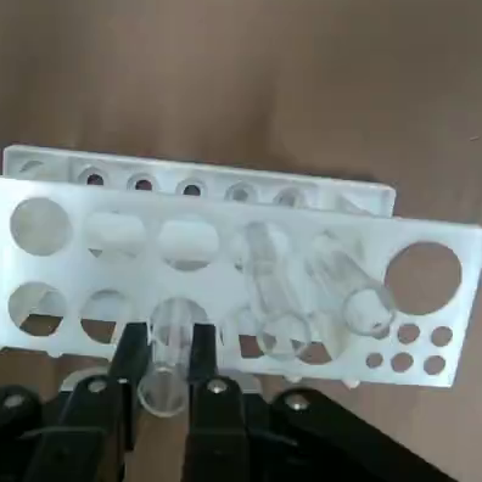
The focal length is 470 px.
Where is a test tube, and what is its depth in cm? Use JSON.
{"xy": [282, 324], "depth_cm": 17.4}
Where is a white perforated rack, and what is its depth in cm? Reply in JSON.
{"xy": [134, 280], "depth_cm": 17.8}
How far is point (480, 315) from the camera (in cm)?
28.8
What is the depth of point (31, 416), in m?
0.103
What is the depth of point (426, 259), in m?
0.281
